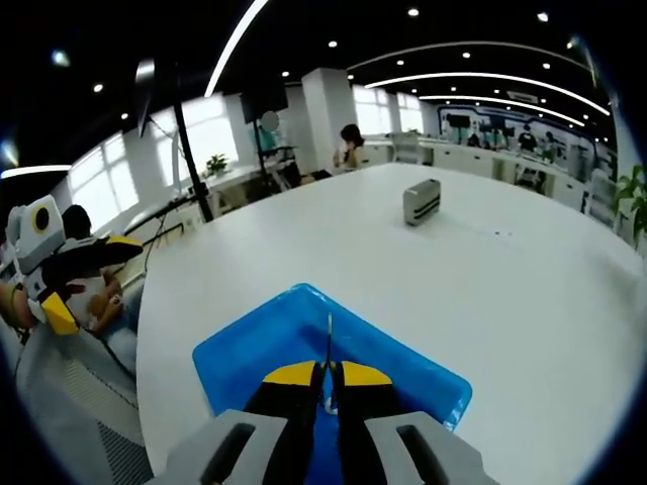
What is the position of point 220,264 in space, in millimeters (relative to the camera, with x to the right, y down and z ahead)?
(-194, 10, 361)

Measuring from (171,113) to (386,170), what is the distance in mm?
4103

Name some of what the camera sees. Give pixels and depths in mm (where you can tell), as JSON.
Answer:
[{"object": "blue container", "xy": [234, 355], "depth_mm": 160}, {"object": "tweezers", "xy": [328, 349]}]

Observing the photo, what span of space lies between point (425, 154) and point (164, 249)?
9.448 ft

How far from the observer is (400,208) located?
451 millimetres

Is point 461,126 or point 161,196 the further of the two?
point 461,126

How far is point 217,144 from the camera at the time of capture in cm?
325.4

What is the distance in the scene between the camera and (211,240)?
46.8 cm

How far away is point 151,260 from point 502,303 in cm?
75.3

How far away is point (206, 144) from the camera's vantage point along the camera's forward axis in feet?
10.229

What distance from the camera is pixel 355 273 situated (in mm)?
281

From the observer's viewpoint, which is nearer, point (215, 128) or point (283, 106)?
point (283, 106)

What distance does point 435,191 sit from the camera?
369 mm

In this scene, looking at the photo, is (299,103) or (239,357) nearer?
(239,357)

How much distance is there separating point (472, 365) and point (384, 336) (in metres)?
0.101

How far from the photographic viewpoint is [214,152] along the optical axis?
3.271 meters

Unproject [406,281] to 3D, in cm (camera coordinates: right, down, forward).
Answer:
(10.0, 2.8, 25.0)

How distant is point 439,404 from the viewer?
0.328 ft
